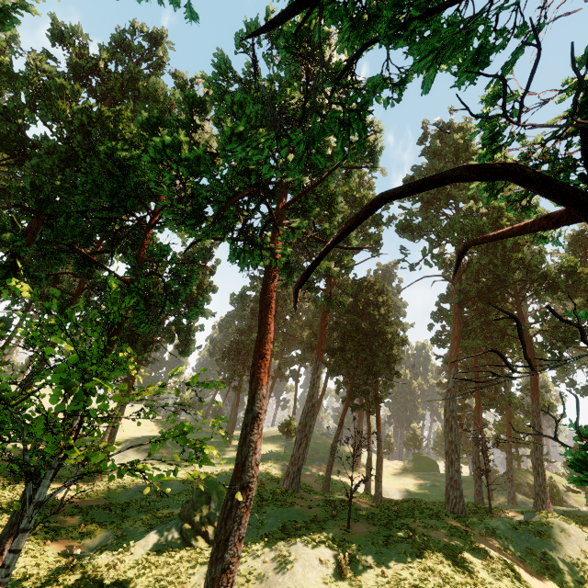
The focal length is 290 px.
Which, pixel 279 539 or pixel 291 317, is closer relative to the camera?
pixel 279 539

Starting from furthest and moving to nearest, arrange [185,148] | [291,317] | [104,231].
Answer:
[291,317] → [104,231] → [185,148]

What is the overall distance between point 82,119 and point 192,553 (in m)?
23.1

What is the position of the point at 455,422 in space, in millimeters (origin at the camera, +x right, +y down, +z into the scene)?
(13317, 10585, 24281)

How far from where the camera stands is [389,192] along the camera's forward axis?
253cm

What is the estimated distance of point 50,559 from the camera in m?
16.0

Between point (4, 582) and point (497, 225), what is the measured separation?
35240 mm

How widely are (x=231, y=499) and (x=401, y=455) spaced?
270 ft

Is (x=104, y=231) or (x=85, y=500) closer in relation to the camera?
(x=104, y=231)

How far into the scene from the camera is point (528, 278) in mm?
27312

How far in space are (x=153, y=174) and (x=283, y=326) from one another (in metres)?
52.2

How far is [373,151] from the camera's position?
1852 centimetres

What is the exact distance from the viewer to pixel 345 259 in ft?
81.2

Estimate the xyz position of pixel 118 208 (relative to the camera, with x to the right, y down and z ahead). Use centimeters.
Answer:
(-1248, -609, 2086)

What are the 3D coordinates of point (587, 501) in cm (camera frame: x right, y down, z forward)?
(4090, 2887, 4097)

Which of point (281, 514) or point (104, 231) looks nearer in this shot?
point (281, 514)

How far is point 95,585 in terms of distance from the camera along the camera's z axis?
1240 centimetres

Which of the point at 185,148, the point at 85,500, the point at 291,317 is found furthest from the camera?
the point at 291,317

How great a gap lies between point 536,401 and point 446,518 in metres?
12.9

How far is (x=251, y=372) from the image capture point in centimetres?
1122

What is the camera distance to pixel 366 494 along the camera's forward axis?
29062 millimetres

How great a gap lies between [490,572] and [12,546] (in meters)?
18.9

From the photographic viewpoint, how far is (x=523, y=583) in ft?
45.6
